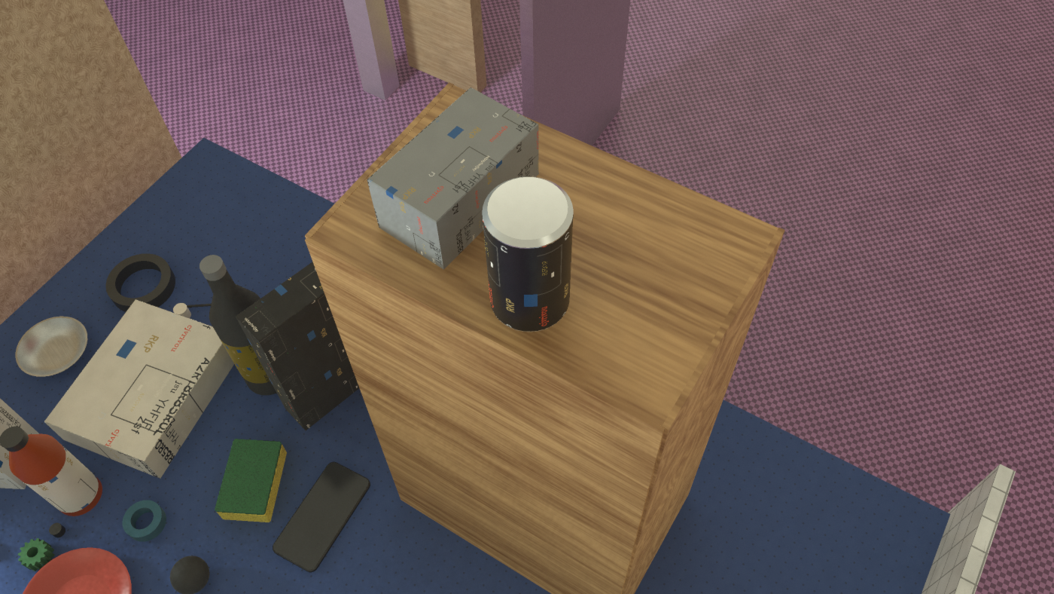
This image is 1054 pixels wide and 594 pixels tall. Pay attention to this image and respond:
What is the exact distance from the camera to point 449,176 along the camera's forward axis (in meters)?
0.736

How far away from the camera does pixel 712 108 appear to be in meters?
2.909

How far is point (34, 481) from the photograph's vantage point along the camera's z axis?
1193 millimetres

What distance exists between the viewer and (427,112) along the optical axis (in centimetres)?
86.8

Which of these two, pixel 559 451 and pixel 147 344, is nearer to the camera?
pixel 559 451

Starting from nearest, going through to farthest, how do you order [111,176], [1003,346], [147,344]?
1. [147,344]
2. [111,176]
3. [1003,346]

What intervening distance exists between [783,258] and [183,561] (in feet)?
6.156

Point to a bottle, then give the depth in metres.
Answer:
[51,471], 1.198 metres

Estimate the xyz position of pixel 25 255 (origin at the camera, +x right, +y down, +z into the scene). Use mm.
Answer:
(-916, -75, 1636)

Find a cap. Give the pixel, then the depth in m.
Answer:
(57, 530), 1.278 m

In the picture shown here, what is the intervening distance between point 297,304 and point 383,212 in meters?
0.458

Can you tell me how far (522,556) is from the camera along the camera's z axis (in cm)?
117.0

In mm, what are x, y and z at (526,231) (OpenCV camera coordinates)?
(0, -47, 633)

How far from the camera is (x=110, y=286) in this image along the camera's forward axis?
1497 mm

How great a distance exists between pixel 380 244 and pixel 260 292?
80.2 cm

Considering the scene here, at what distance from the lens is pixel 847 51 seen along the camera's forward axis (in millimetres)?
3045

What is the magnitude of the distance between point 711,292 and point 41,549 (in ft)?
3.401

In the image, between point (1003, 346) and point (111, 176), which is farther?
point (1003, 346)

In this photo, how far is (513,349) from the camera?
0.721 m
